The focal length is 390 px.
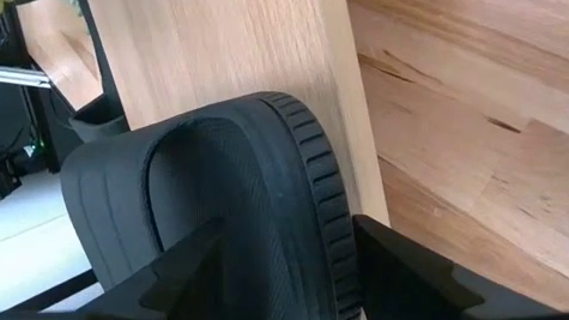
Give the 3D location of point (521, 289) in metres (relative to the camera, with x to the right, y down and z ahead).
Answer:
(0.090, 0.049, 0.153)

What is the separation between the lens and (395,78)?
15.9 cm

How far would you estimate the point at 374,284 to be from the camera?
89mm

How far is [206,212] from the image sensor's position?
117 mm

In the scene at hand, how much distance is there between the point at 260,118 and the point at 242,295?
2.10 inches

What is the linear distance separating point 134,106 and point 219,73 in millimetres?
111

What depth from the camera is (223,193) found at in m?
0.11

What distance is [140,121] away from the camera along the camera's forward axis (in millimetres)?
250

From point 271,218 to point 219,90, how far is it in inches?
3.32

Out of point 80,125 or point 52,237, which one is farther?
point 52,237

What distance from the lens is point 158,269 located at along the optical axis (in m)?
0.07

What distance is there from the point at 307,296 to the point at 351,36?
0.259ft

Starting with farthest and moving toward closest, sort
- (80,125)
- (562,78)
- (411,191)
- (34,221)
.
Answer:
1. (34,221)
2. (80,125)
3. (411,191)
4. (562,78)

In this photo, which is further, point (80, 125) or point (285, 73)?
point (80, 125)

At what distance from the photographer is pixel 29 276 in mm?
2914

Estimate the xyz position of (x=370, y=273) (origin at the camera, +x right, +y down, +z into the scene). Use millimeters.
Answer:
(20, 26, 91)

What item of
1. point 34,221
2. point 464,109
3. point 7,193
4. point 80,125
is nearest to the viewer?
point 464,109

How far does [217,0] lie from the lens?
0.15 metres

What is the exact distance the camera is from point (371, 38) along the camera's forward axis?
0.16 m

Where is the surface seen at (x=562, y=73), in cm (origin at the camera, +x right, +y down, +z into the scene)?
(8.1, -2.5, 12.0)

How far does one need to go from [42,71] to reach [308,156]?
0.72 meters

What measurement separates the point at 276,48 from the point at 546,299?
5.26 inches

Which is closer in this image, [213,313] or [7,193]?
[213,313]
